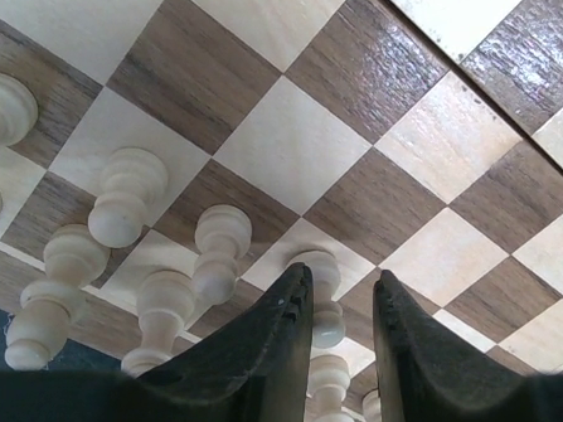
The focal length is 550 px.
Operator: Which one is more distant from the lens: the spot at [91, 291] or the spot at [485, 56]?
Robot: the spot at [91, 291]
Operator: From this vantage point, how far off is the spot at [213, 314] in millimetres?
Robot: 181 mm
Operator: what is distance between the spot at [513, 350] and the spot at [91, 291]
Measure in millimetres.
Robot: 146 mm
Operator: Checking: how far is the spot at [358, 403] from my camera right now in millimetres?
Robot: 208 mm
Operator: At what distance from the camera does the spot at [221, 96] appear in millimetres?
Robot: 136 mm
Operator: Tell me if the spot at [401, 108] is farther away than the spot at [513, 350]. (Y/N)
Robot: N
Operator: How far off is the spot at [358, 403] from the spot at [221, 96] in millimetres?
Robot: 132 mm
